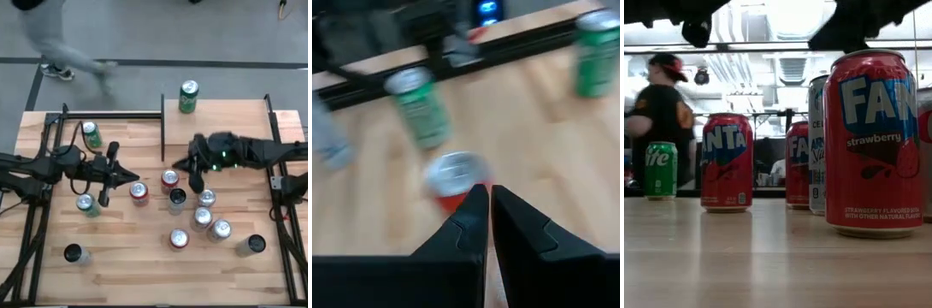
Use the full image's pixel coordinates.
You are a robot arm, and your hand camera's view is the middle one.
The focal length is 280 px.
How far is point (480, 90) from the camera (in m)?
0.552
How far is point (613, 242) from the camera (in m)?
0.318
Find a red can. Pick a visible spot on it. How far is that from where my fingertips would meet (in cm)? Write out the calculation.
Where the fingertips would meet: pixel (495, 199), depth ~ 10.9 cm
Red can: pixel (455, 179), depth ~ 27.0 cm
Ahead = object depth - fingertip depth = 27.0 - 10.9 = 16.1 cm
Right of the fingertips ~ -2.3 cm
Down from the fingertips ~ 0.8 cm
Distance = sqrt(ahead**2 + right**2 + down**2) = sqrt(16.1**2 + (-2.3)**2 + 0.8**2) = 16.3 cm
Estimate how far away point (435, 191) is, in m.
0.267
